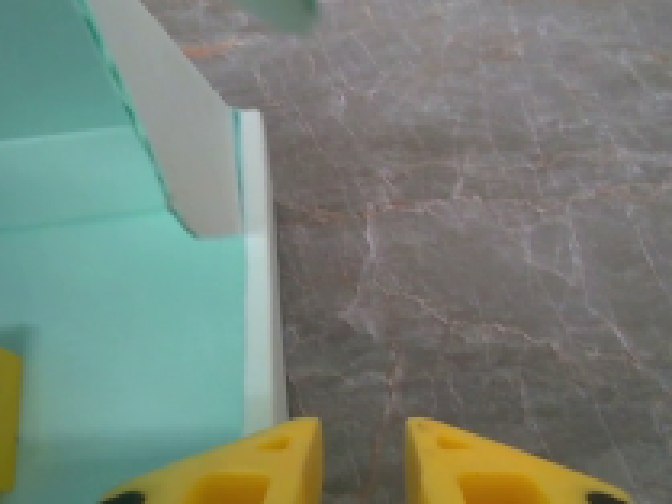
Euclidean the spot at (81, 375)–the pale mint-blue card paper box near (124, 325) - 0.7 in.
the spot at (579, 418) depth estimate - 5.2 in.
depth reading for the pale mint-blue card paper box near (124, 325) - 6.2 in.
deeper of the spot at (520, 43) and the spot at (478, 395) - The spot at (520, 43).
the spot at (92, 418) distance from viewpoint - 5.6 in.
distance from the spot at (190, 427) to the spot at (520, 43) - 8.1 in.
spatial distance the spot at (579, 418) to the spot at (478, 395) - 1.1 in.
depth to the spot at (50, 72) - 5.0 in.
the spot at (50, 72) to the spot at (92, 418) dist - 3.7 in.
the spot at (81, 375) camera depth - 5.9 in.
